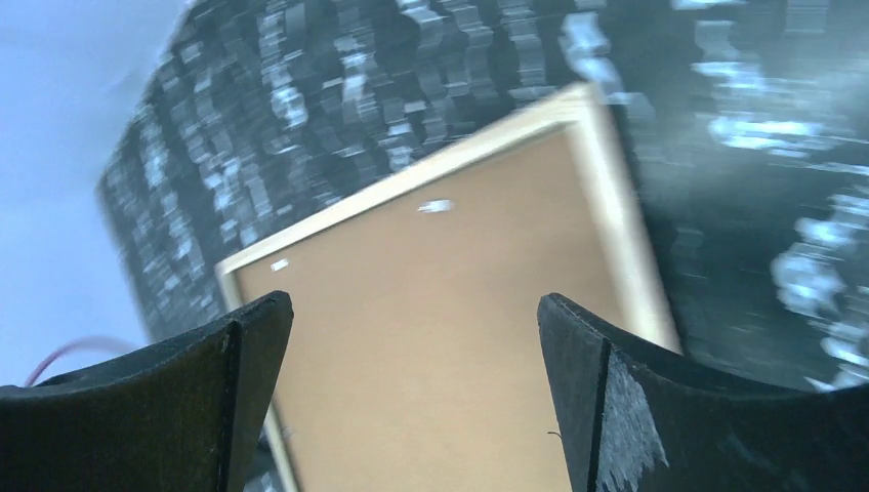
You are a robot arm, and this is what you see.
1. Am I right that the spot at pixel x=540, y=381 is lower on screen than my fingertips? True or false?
True
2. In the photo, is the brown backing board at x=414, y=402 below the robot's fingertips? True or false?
True
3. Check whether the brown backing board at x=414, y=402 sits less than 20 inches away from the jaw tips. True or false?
True
